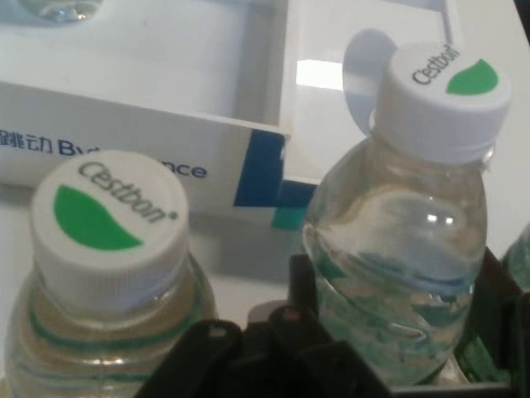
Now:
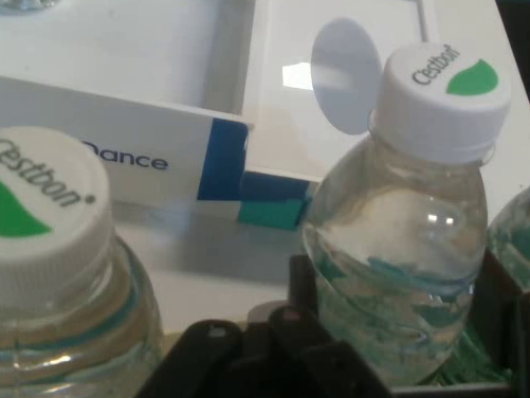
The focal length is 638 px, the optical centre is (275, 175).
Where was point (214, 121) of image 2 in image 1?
[252, 132]
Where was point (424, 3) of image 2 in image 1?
[449, 13]
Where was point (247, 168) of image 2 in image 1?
[284, 177]
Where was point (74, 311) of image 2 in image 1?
[155, 316]
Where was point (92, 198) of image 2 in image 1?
[175, 214]
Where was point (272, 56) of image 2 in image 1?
[305, 67]
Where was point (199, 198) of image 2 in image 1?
[235, 204]
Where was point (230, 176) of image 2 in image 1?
[267, 184]
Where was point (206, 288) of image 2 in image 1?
[243, 290]
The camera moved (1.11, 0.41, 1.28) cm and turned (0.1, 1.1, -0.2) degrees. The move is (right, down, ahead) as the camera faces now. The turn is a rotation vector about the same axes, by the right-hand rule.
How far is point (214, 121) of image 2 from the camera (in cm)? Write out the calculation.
Same point in image 1: (252, 132)
Lens distortion: small
Without the rotation = (252, 132) rotated by (-0.1, -1.1, 0.2) degrees = (240, 133)
Parallax in x = 240 - 214 = 26 px
Pixels from centre = 240 - 275 = -35 px
Depth = (focal length · move right - pixels from centre · move ahead) / parallax = (638 · 1.11 - (-35) · 1.28) / 26 = (708.18 - (-44.8)) / 26 = 752.98 / 26 = 29.0 cm
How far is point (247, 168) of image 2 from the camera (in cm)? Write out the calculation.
Same point in image 1: (284, 177)
Lens distortion: small
Without the rotation = (284, 177) rotated by (-0.1, -1.1, 0.2) degrees = (272, 178)
Parallax in x = 272 - 247 = 25 px
Pixels from centre = 272 - 275 = -3 px
Depth = (focal length · move right - pixels from centre · move ahead) / parallax = (638 · 1.11 - (-3) · 1.28) / 25 = (708.18 - (-3.84)) / 25 = 712.02 / 25 = 28.5 cm
